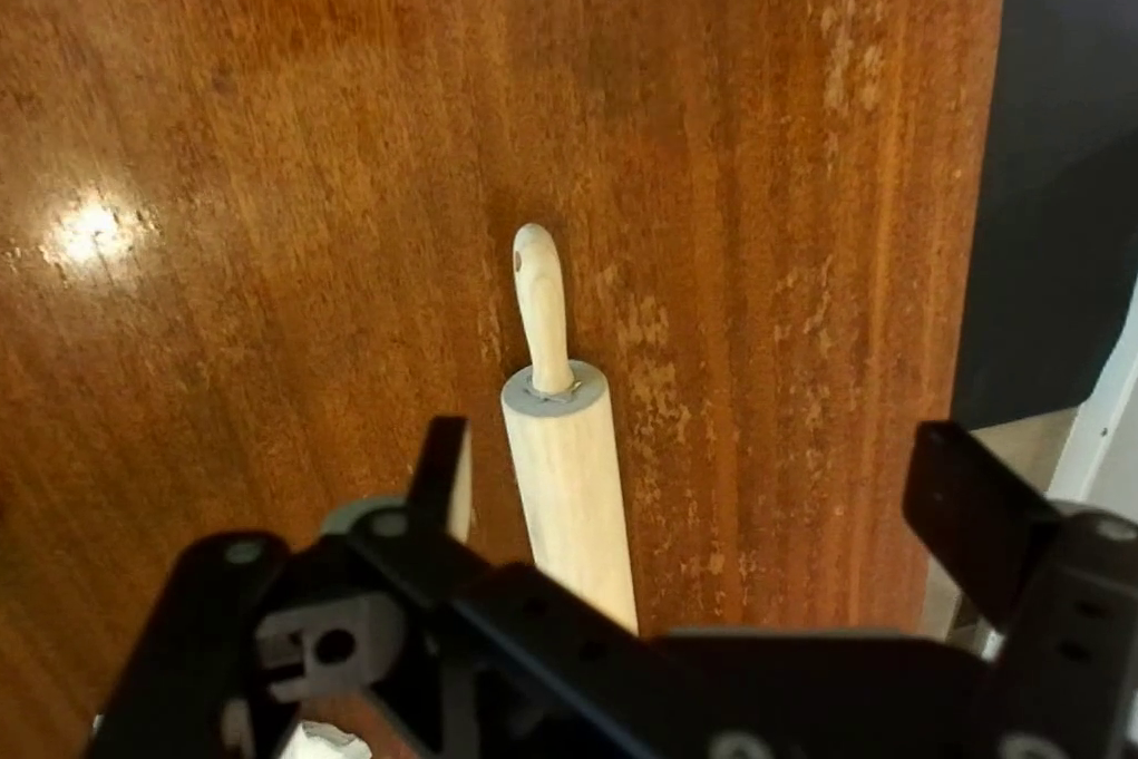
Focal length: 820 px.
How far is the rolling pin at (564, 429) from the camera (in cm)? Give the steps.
Real size ≈ 5.5 cm
Edge pixels: (508, 437), (612, 424)
Size in the image = sqrt((612 - 508)^2 + (437 - 424)^2) = 105 px
Depth = focal length * real size / size in the image = 820 * 5.5 / 105 = 43.0 cm
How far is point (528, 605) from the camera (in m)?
0.091
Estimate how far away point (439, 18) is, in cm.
35.9
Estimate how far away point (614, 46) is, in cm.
38.6
